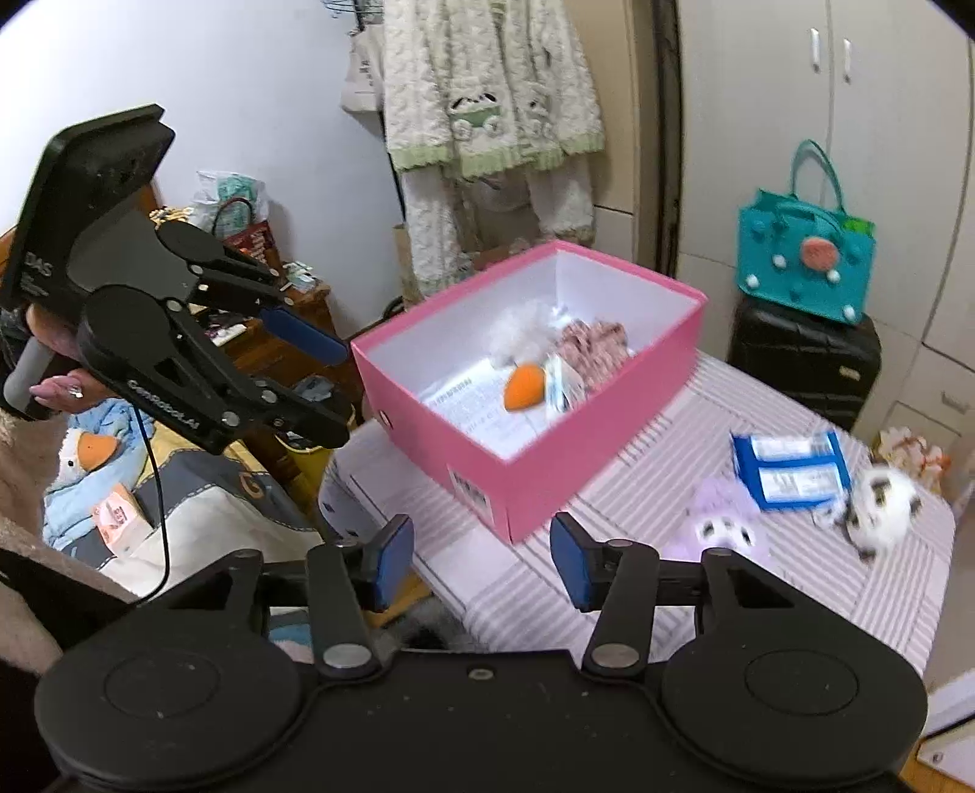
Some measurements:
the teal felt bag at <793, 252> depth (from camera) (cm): 67.7
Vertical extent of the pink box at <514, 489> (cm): 10.6
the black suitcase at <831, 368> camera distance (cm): 70.8
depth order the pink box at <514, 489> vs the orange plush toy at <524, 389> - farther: orange plush toy
